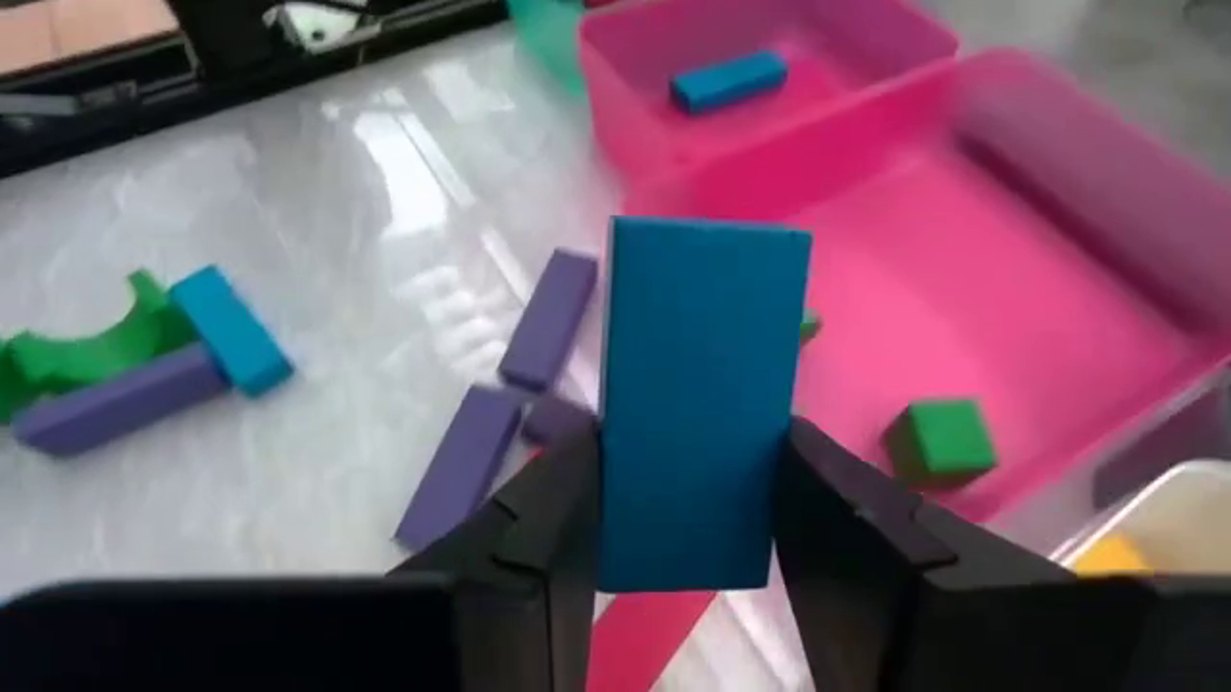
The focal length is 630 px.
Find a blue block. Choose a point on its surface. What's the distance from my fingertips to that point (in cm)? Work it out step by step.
Where the fingertips would meet: at (673, 451), depth ≈ 10.9 cm
Blue block: at (701, 393), depth ≈ 9.7 cm
Ahead = object depth - fingertip depth = 9.7 - 10.9 = -1.2 cm
Right of the fingertips ≈ 0.3 cm
Down from the fingertips ≈ -1.1 cm
Distance = √(ahead² + right² + down²) = √((-1.2)² + 0.3² + (-1.1)²) = 1.7 cm
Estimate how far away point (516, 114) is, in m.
0.403
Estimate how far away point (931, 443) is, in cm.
25.6
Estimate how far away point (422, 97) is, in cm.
41.1
